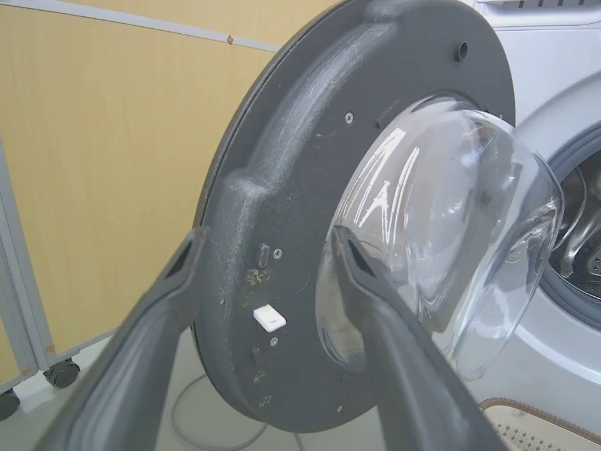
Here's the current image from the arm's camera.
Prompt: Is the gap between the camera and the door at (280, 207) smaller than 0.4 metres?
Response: Yes

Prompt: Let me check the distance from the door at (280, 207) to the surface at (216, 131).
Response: 0.694 metres

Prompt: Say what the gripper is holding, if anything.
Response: Nothing; it's empty.

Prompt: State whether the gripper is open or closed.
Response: The gripper is open, with a wide gap between its two fingers.

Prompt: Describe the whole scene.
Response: A white front-loading washing machine stands on the right with its round door swung open, showing the dark grey inner side and a clear bulging window. Two dark gripper fingers reach in from the bottom of the view. Behind them are pale yellow panels with grey frames, a light floor with a cable on it, and part of a perforated beige item in the lower right corner.

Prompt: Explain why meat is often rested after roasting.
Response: Resting lets the juices settle back through the meat, so less runs out when it is cut.

